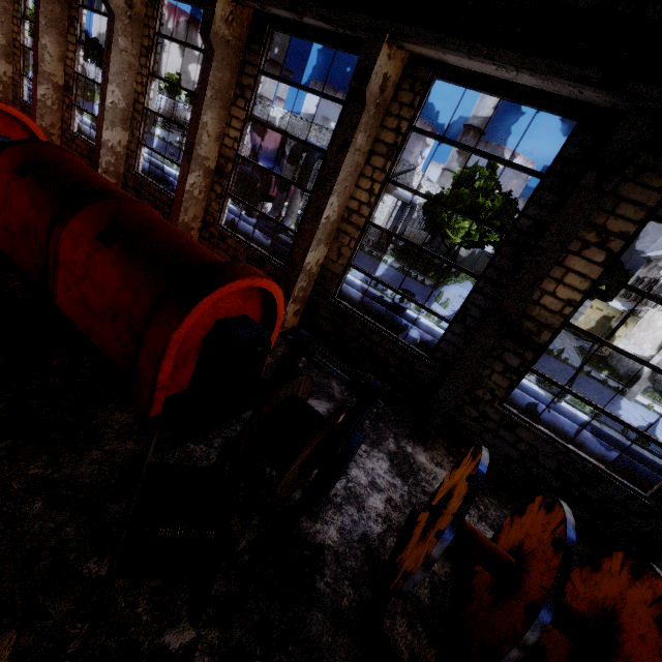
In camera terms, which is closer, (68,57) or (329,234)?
(329,234)

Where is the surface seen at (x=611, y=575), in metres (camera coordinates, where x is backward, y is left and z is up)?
(-3.67, -3.11, -2.71)

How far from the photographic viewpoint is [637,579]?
335 centimetres

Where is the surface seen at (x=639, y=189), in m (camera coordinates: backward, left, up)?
(-5.29, -4.93, 2.25)

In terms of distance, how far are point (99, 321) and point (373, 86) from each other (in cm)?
647

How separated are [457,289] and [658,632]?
30.2 m

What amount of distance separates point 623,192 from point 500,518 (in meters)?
5.97

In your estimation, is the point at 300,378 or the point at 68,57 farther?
the point at 68,57

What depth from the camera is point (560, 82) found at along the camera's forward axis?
4.87m

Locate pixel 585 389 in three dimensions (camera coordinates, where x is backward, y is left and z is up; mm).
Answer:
(-18281, -14082, -3228)

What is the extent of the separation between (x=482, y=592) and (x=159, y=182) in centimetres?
1852

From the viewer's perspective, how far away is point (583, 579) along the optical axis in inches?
158

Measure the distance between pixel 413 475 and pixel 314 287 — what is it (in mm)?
4978

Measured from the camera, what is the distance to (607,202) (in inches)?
217

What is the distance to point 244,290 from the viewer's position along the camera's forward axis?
5.36 meters

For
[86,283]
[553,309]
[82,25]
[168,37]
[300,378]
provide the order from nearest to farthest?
[300,378] < [86,283] < [553,309] < [168,37] < [82,25]

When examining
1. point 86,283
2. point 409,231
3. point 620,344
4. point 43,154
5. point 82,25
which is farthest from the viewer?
point 409,231

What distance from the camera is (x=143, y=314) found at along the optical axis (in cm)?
475

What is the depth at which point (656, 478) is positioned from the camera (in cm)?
841

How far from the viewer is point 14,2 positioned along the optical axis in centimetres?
1355

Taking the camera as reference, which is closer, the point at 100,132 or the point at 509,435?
the point at 509,435

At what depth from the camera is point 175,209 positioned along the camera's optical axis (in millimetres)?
9672

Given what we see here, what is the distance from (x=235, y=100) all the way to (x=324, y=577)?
35.1 feet
